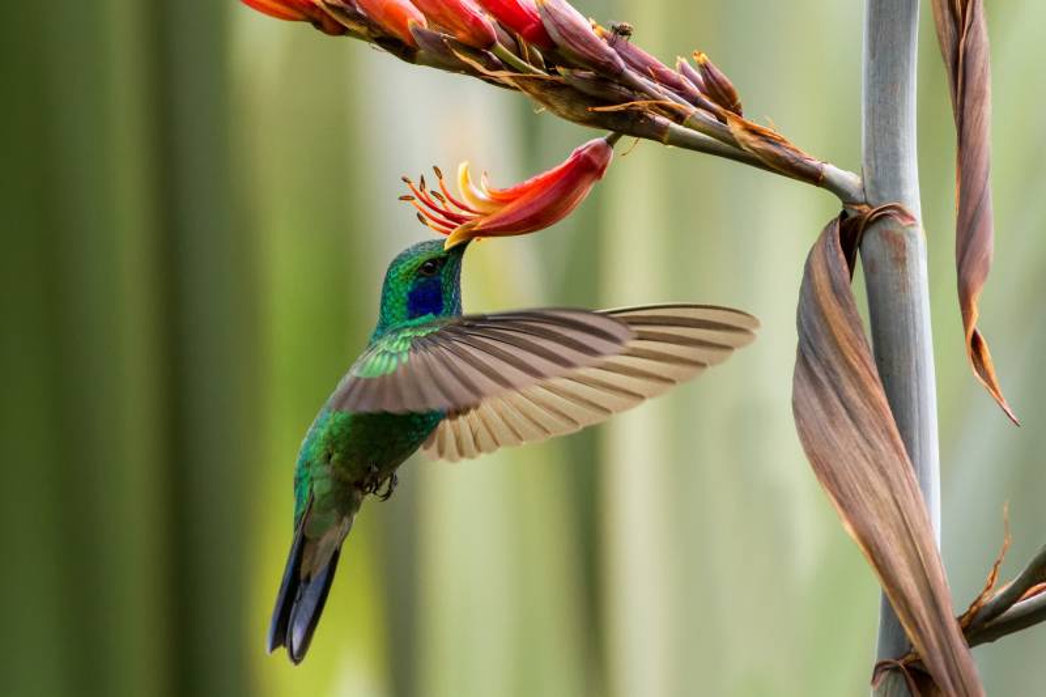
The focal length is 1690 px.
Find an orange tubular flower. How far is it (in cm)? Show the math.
Pixel: (511, 202)
Endpoints: (422, 220), (606, 170)
Size in pixels = sqrt((606 - 422)^2 + (220 - 170)^2) = 191 px
True size ≈ 2.4 cm
Depth = focal length * true size / size in pixels = 1690 * 2.4 / 191 = 21.2 cm
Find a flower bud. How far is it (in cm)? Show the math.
Pixel: (649, 66)
Endpoints: (595, 28), (697, 98)
Size in pixels = sqrt((697 - 595)^2 + (98 - 28)^2) = 124 px
True size ≈ 1.4 cm
Depth = focal length * true size / size in pixels = 1690 * 1.4 / 124 = 19.1 cm
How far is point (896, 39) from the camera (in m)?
0.19
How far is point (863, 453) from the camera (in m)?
0.18
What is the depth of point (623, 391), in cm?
23.2
